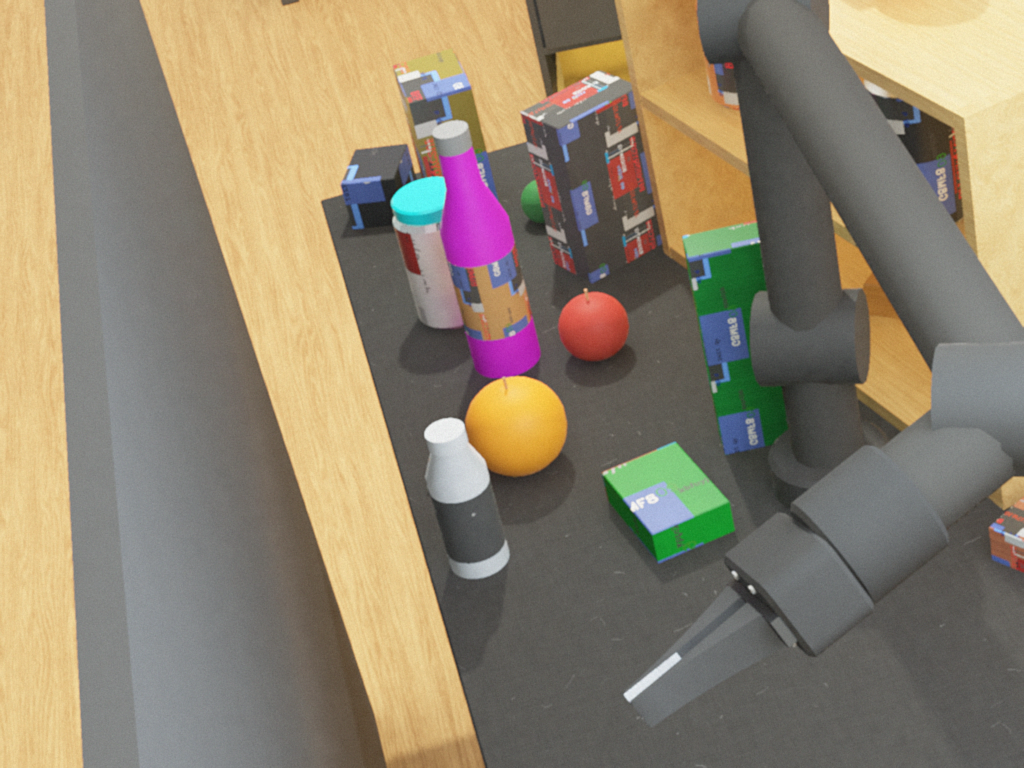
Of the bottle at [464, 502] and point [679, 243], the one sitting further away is point [679, 243].
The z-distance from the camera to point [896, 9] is 1.5 metres.
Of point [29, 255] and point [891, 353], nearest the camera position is point [891, 353].
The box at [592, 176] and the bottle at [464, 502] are 0.4 metres apart.
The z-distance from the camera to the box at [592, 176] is 1.9 metres.
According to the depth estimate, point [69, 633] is 2.9 metres from the camera.
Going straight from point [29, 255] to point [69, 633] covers 1.1 metres.
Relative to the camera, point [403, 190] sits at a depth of 1.9 metres.
